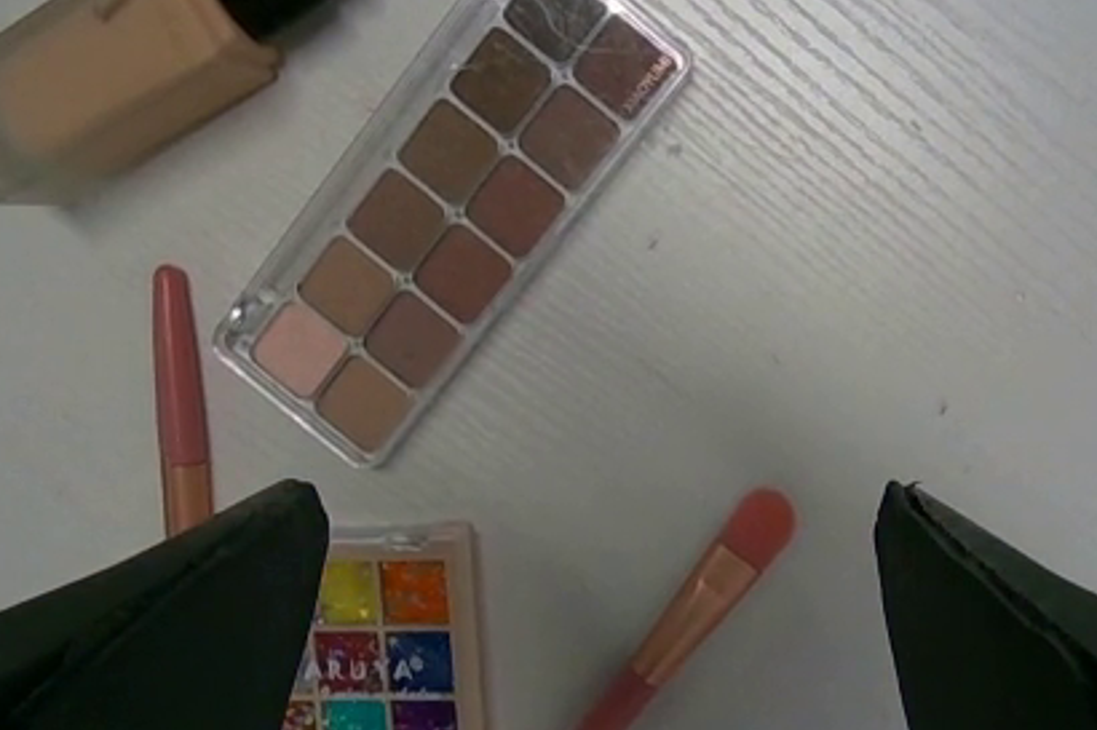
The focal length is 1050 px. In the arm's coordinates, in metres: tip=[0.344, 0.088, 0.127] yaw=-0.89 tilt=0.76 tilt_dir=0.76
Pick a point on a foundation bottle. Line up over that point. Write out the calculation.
Foundation bottle: pixel (151, 44)
Where the gripper would land: (651, 401)
Offset right in the image ≈ -0.109 m
Offset up in the image ≈ 0.082 m
Image right, in the arm's axes = (cos(yaw), sin(yaw)) = (cos(-0.89), sin(-0.89)) = (0.629, -0.777)
Image up, in the arm's axes = (-sin(yaw), cos(yaw)) = (0.777, 0.629)
Move = offset right × image right + offset up × image up = -0.109 × (0.629, -0.777) + 0.082 × (0.777, 0.629) = (-0.005, 0.136) m
Goal = tip + move = (0.344, 0.088) + (-0.005, 0.136) = (0.339, 0.224) m
Length of the move = √((-0.005)² + 0.136²) = 0.136 m
Lined up before the move (within 0.02 m)? 0.136 ≥ 0.02, so no
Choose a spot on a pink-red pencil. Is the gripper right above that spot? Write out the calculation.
Pink-red pencil: pixel (758, 530)
Where the gripper would land: (651, 401)
Offset right in the image ≈ 0.028 m
Offset up in the image ≈ -0.032 m
Image right, in the arm's axes = (cos(yaw), sin(yaw)) = (cos(-0.89), sin(-0.89)) = (0.629, -0.777)
Image up, in the arm's axes = (-sin(yaw), cos(yaw)) = (0.777, 0.629)
Move = offset right × image right + offset up × image up = 0.028 × (0.629, -0.777) + (-0.032) × (0.777, 0.629) = (-0.007, -0.042) m
Goal = tip + move = (0.344, 0.088) + (-0.007, -0.042) = (0.337, 0.046) m
Length of the move = √((-0.007)² + (-0.042)²) = 0.043 m
Lined up (within 0.02 m)? 0.043 ≥ 0.02, so no
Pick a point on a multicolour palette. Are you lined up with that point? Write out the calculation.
Multicolour palette: pixel (383, 709)
Where the gripper would land: (651, 401)
Offset right in the image ≈ -0.069 m
Offset up in the image ≈ -0.084 m
Image right, in the arm's axes = (cos(yaw), sin(yaw)) = (cos(-0.89), sin(-0.89)) = (0.629, -0.777)
Image up, in the arm's axes = (-sin(yaw), cos(yaw)) = (0.777, 0.629)
Move = offset right × image right + offset up × image up = -0.069 × (0.629, -0.777) + (-0.084) × (0.777, 0.629) = (-0.109, 0.001) m
Goal = tip + move = (0.344, 0.088) + (-0.109, 0.001) = (0.235, 0.089) m
Length of the move = √((-0.109)² + 0.001²) = 0.109 m
Lined up (within 0.02 m)? 0.109 ≥ 0.02, so no
